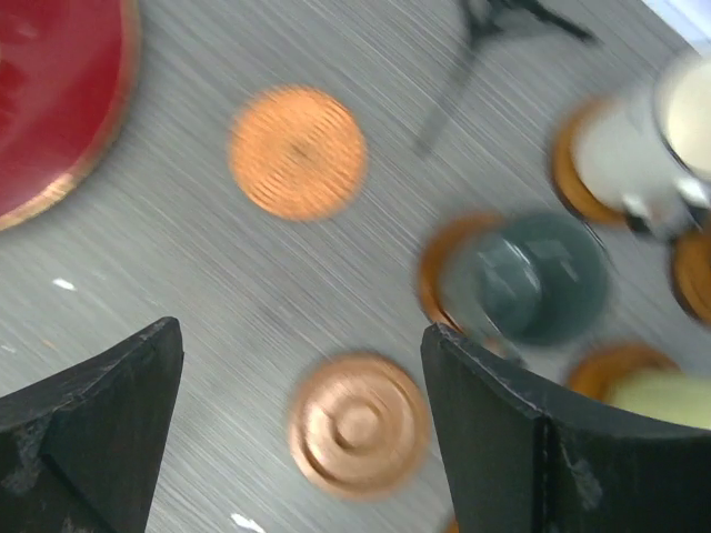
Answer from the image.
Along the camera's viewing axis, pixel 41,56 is 0.357 m out.
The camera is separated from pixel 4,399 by 0.080 m.
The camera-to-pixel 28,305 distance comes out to 0.343 m.
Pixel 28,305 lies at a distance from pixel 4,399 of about 0.324 m.
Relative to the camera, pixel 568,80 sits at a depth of 0.429 m.
